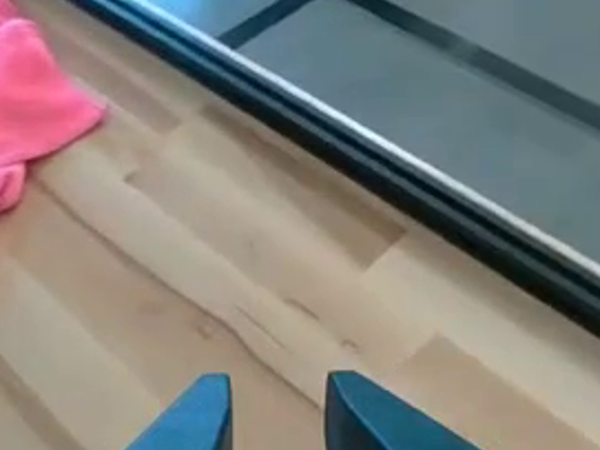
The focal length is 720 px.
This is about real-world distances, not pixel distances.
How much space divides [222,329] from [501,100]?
1557 millimetres

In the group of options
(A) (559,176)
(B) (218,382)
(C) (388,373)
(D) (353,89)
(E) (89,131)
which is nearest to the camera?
(B) (218,382)

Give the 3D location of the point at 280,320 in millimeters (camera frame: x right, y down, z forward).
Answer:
(-12, 53, 396)

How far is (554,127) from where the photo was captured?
1759mm

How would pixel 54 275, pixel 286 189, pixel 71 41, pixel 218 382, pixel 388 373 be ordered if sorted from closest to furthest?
pixel 218 382 → pixel 388 373 → pixel 54 275 → pixel 286 189 → pixel 71 41

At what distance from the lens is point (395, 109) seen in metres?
1.802

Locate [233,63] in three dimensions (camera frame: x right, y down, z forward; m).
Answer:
(-0.048, -0.112, 0.515)

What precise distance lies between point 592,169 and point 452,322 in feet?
4.584

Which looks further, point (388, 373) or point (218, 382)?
point (388, 373)

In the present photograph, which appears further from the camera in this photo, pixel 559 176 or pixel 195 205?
pixel 559 176

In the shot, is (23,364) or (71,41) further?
(71,41)

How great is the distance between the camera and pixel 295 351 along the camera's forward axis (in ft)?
1.259

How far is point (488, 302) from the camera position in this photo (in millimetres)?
403

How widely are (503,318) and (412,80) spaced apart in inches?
60.66

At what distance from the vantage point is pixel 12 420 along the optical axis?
1.177 feet

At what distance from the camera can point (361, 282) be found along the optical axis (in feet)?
1.352

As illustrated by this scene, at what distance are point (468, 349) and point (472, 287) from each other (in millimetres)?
40

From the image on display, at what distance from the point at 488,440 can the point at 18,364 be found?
0.814 ft

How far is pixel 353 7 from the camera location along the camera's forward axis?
2076mm

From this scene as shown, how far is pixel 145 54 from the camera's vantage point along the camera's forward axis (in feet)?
1.795

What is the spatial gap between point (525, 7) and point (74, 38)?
173.2cm

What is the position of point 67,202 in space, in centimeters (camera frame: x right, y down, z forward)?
(-14.9, -1.4, 45.4)

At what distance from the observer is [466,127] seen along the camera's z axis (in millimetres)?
1758
